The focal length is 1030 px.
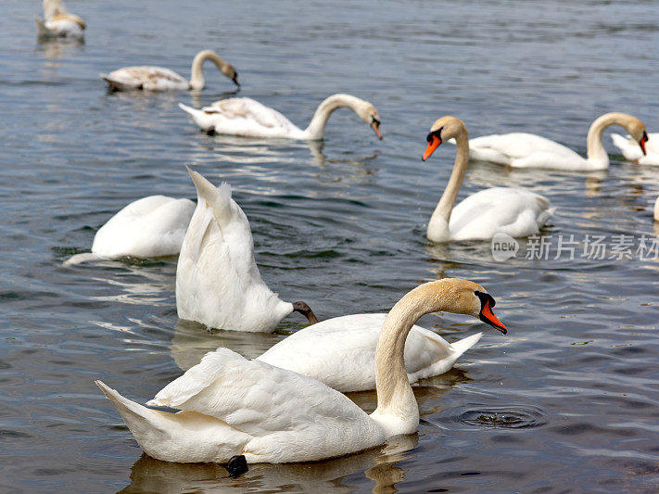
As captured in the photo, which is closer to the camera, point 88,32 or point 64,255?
point 64,255

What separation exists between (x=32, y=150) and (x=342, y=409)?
9277 millimetres

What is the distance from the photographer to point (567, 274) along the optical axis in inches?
389

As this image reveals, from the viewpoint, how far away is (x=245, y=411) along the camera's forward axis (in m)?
5.48

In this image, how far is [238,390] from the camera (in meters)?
5.44

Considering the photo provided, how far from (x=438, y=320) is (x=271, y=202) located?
402 cm

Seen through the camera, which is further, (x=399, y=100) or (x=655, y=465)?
(x=399, y=100)

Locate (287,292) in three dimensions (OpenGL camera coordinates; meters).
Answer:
(-0.37, -0.40, -9.05)

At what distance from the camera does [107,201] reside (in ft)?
38.3

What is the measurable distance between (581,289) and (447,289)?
3.51 m

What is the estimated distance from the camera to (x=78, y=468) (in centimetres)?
555

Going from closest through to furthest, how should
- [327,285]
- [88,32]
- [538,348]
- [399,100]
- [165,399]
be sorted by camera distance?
[165,399] → [538,348] → [327,285] → [399,100] → [88,32]

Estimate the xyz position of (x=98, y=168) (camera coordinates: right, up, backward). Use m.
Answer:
(-2.94, 1.01, -13.17)

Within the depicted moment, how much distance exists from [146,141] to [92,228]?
4806 millimetres

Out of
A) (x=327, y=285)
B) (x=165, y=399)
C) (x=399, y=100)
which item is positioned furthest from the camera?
(x=399, y=100)

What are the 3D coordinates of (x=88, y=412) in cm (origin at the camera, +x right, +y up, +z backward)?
(-147, -101, -630)

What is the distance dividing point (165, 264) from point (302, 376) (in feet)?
13.9

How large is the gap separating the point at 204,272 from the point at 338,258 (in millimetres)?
2522

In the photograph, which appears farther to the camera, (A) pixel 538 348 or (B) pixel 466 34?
(B) pixel 466 34

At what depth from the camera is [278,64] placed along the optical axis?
75.0ft

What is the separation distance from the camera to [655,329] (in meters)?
8.27

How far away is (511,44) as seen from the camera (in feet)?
90.4

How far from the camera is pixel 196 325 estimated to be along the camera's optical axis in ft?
26.6
